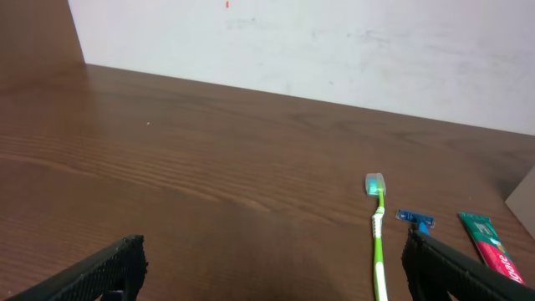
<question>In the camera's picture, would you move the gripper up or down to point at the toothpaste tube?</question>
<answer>down</answer>
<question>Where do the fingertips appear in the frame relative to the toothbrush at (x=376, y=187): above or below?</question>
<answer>below</answer>
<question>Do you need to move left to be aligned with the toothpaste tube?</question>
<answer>no</answer>
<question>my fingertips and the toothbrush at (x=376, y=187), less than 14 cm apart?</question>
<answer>no</answer>
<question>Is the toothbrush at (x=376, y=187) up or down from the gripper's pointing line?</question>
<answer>down</answer>
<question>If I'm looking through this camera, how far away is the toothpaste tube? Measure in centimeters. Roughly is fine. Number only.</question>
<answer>27</answer>
